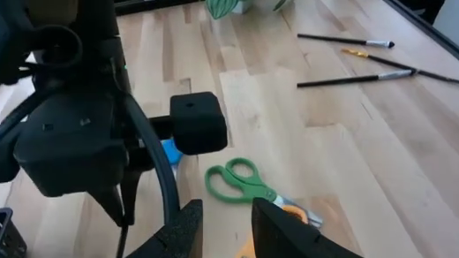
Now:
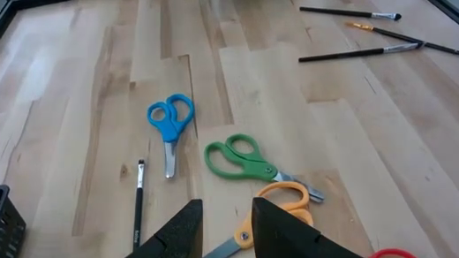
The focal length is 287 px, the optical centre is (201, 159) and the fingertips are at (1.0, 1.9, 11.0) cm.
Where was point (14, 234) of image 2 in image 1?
[15, 256]
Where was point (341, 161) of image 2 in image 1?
[339, 185]
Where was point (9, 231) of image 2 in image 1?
[10, 253]
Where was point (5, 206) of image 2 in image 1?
[8, 228]
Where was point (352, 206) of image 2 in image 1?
[351, 230]
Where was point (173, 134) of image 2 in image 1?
[175, 157]
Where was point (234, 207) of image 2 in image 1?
[234, 231]
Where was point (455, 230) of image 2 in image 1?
[454, 256]
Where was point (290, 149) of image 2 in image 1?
[289, 173]
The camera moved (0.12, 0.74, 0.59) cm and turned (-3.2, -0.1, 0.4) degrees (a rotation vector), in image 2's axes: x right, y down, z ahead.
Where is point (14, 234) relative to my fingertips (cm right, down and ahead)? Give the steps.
Match in image 1: (15, 256)
Lens distortion: small
Corrected for the turn = (15, 256) rotated by (3.2, 0.1, -0.4) degrees = (19, 240)
Parallax in y = 240 - 234 = 6 px, too small to triangulate
Depth by eye: about 26.0 cm
Right of the camera: about -17.1 cm
Down from the camera: about 6.9 cm
Offset = (right, down, depth) - fingertips = (-17.1, 6.9, 26.0) - (1.0, 1.9, 11.0) = (-18.1, 5.0, 15.0) cm
Is that point where the fingertips would close? no
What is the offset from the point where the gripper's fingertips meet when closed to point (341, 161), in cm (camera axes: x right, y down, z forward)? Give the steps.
Match in image 1: (339, 185)
Lens distortion: small
Corrected for the turn = (339, 185) rotated by (3.2, 0.1, -0.4) degrees = (339, 168)
Parallax in y = 168 - 161 = 7 px, too small to triangulate
Depth by eye: about 27.9 cm
Right of the camera = (x - centre x) * depth / focal length = (341 - 201) * 27.9 / 287 = 13.6 cm
Down from the camera = (y - centre y) * depth / focal length = (161 - 159) * 27.9 / 287 = 0.2 cm
Offset = (right, down, depth) - fingertips = (13.6, 0.2, 27.9) - (1.0, 1.9, 11.0) = (12.6, -1.7, 16.9) cm
Is that point where the fingertips would close? no
